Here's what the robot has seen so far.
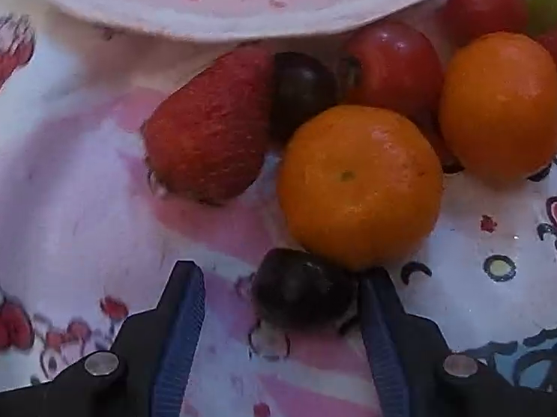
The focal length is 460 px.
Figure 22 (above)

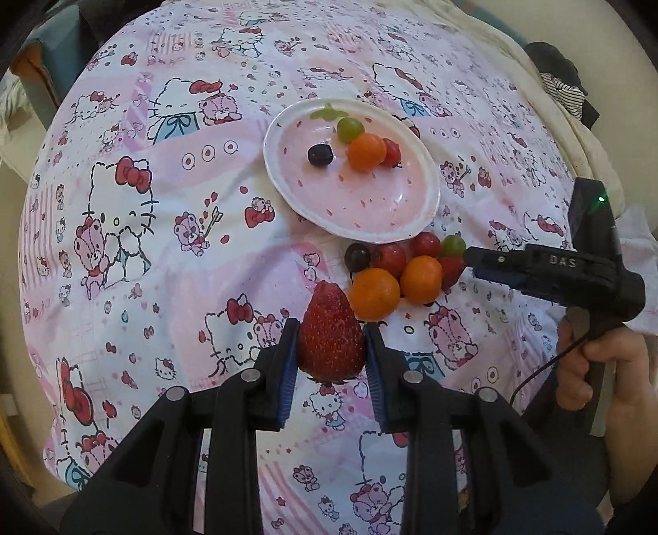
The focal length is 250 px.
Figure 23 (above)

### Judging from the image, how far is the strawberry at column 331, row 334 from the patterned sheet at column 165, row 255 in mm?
Around 168 millimetres

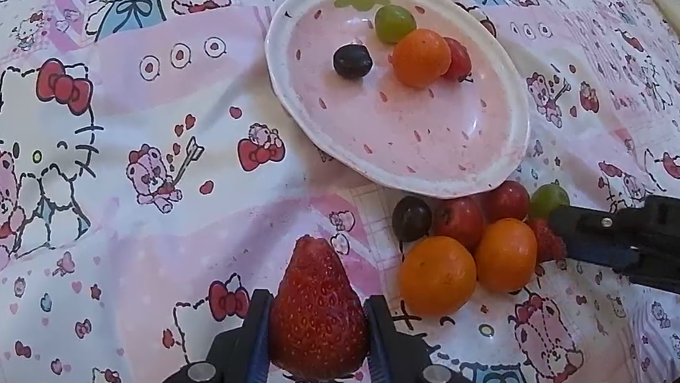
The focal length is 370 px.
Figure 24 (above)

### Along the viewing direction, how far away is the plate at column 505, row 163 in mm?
Around 219 millimetres

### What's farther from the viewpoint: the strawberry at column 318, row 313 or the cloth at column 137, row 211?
The cloth

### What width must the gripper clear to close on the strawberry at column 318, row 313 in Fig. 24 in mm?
Around 26 millimetres

